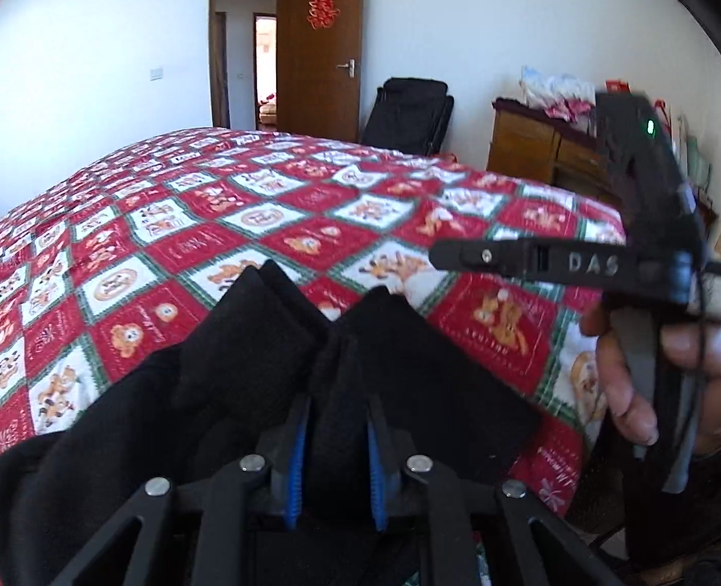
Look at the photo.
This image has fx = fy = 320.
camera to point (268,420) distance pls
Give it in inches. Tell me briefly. Relative to the camera, point (268,420) sits at a depth of 4.9 in.
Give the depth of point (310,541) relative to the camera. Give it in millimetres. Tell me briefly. From the viewpoint of this photo, point (310,541) is 94 mm away.
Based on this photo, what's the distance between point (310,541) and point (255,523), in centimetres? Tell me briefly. In the real scene, point (310,541) and point (255,523) are separated by 5.9 cm, point to point.
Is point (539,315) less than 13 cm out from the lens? no
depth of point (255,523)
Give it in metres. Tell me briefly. The distance from the camera to point (255,523) is 0.055 m.
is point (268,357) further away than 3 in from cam yes
